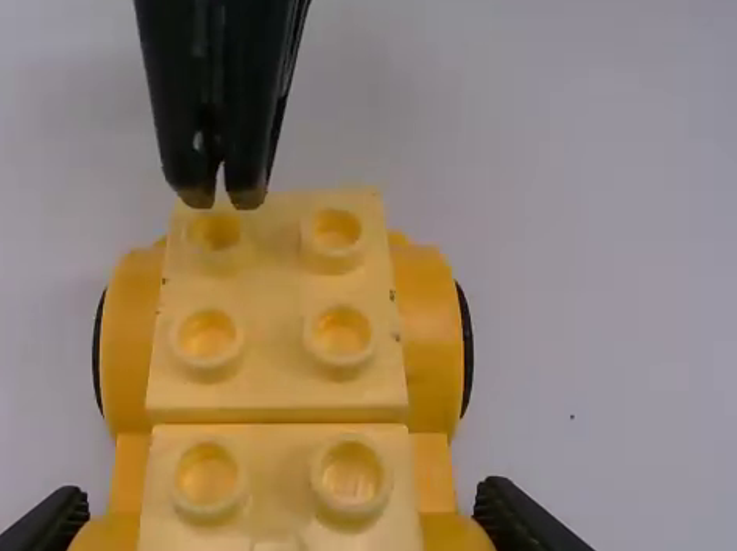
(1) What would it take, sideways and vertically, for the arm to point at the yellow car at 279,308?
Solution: 0.0 centimeters left / 3.6 centimeters up.
